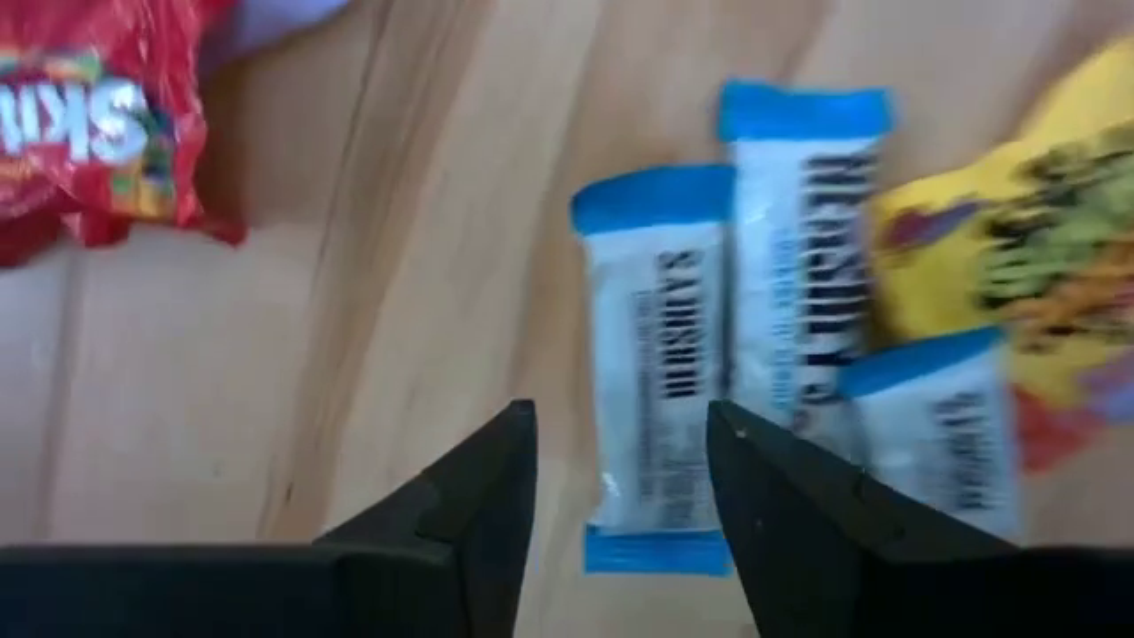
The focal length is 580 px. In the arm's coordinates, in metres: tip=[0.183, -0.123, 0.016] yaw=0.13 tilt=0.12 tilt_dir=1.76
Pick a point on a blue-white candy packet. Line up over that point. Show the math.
Blue-white candy packet: pixel (665, 346)
Spot straight below the gripper: (620, 399)
Offset right in the picture ~ 0.010 m
Offset up in the picture ~ 0.012 m
Picture right, in the arm's axes = (cos(yaw), sin(yaw)) = (cos(0.13), sin(0.13)) = (0.992, 0.130)
Picture up, in the arm's axes = (-sin(yaw), cos(yaw)) = (-0.130, 0.992)
Move = offset right * picture right + offset up * picture up = 0.010 * (0.992, 0.130) + 0.012 * (-0.130, 0.992) = (0.008, 0.013) m
Goal = tip + move = (0.183, -0.123) + (0.008, 0.013) = (0.191, -0.110) m
Distance to move = sqrt(0.008**2 + 0.013**2) = 0.015 m
Lined up before moving (within 0.02 m)? 0.015 < 0.02, so yes
